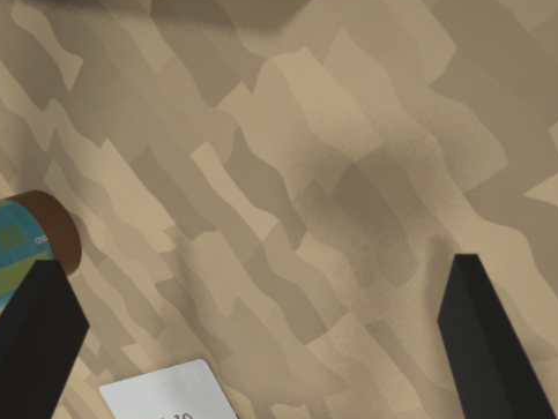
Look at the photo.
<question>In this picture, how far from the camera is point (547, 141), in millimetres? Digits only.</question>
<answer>116</answer>
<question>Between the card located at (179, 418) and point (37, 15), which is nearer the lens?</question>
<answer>point (37, 15)</answer>
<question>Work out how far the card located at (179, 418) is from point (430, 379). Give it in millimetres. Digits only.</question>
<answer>130</answer>
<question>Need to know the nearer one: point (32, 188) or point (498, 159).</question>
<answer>point (498, 159)</answer>
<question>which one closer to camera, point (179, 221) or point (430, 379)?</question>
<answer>point (430, 379)</answer>
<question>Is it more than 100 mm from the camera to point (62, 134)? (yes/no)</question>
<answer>Yes.</answer>
